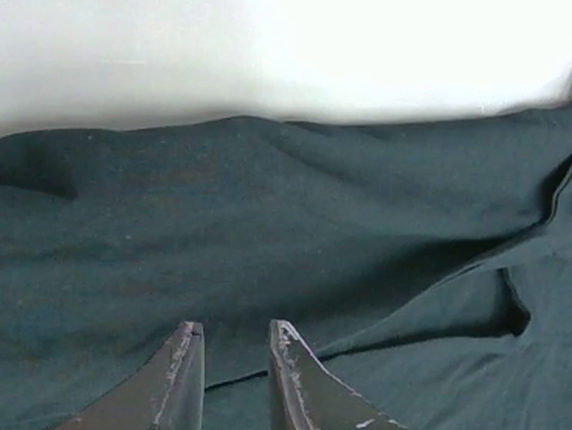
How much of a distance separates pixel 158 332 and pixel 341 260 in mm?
97

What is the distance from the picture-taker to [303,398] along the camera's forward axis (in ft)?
0.307

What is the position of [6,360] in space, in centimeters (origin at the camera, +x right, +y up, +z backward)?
(-9.8, -5.1, -20.1)

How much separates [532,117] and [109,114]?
0.791ft

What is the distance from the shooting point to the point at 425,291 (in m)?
0.298

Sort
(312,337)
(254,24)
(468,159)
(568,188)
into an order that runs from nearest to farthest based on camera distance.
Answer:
(254,24) → (312,337) → (468,159) → (568,188)

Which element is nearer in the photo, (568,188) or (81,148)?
(81,148)

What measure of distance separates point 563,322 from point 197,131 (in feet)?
1.063

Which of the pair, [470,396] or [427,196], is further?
[470,396]

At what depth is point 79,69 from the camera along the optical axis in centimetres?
20.0

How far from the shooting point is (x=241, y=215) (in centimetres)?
24.2

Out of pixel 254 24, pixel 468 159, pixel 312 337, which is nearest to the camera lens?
pixel 254 24

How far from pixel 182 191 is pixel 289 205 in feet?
0.158

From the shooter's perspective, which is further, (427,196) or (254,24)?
(427,196)

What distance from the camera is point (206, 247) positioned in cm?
24.0

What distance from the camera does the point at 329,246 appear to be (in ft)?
0.932

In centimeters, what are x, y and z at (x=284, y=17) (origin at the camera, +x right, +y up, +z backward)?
(-0.1, 7.7, -24.6)

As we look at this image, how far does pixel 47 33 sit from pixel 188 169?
0.065 metres

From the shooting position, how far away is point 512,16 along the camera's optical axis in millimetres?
331

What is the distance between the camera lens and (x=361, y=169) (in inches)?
10.65

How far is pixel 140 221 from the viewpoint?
8.52 inches

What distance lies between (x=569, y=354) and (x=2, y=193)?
0.410 meters

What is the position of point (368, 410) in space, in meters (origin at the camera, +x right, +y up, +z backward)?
(0.012, -0.029, -0.091)
